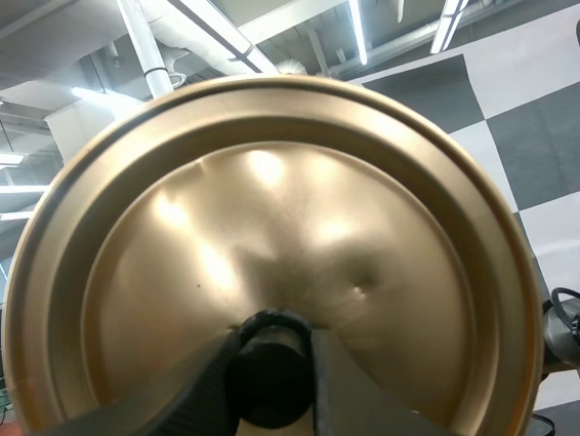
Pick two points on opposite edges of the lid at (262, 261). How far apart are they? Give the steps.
Physical size ≈ 18.2 cm
Edges: (20, 242), (535, 283)
Size in the image = √((535 − 20)² + (283 − 242)²) = 517 px
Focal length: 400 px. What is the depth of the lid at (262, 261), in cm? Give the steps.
Depth = focal length × physical size / size in the image = 400 × 18.2 / 517 = 14.1 cm
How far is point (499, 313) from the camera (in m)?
0.14
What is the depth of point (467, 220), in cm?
14.2
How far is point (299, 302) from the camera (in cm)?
14.5
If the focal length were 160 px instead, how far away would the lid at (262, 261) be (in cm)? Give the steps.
Depth = focal length × physical size / size in the image = 160 × 18.2 / 517 = 5.6 cm
